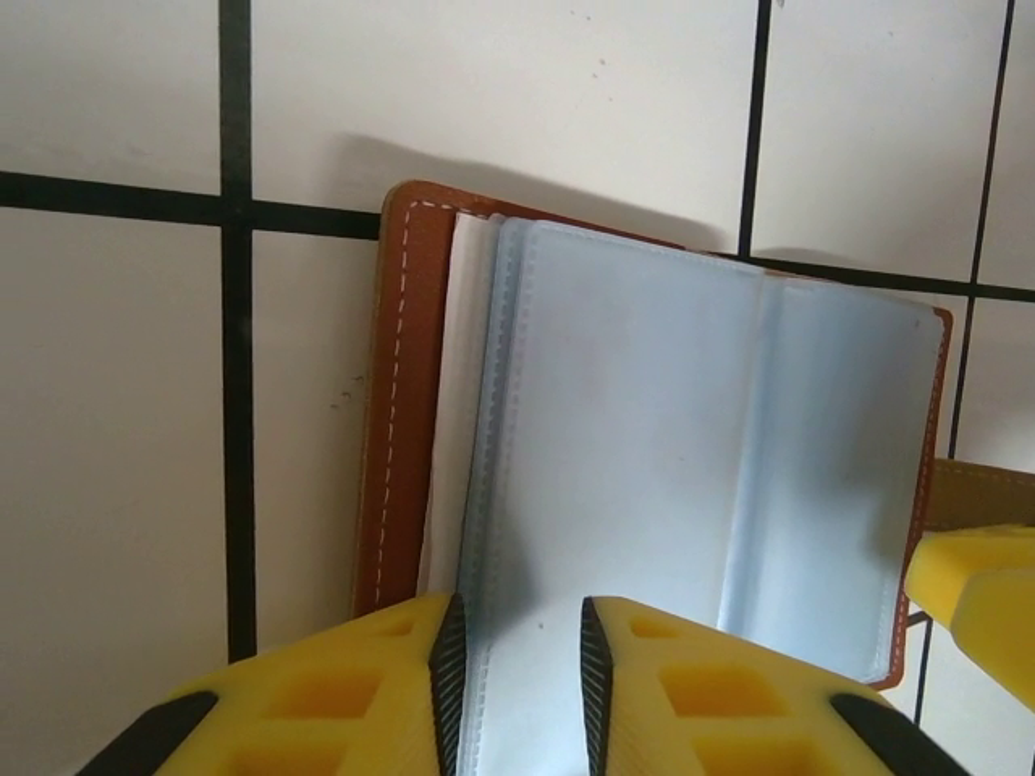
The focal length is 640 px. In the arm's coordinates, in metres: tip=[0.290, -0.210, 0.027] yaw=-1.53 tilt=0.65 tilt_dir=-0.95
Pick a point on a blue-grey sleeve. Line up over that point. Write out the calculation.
Blue-grey sleeve: at (647, 437)
Going straight down, the gripper lands at: (508, 612)
Error right in the image ≈ 0.027 m
Error up in the image ≈ 0.024 m
Image right, in the arm's axes = (cos(yaw), sin(yaw)) = (cos(-1.53), sin(-1.53)) = (0.041, -0.999)
Image up, in the arm's axes = (-sin(yaw), cos(yaw)) = (0.999, 0.041)
Move = error right × image right + error up × image up = 0.027 × (0.041, -0.999) + 0.024 × (0.999, 0.041) = (0.025, -0.026) m
New position = tip + move = (0.290, -0.210) + (0.025, -0.026) = (0.315, -0.236) m
Distance to move = √(0.025² + (-0.026)²) = 0.036 m
Lined up to begin with (within 0.02 m)? 0.036 ≥ 0.02, so no
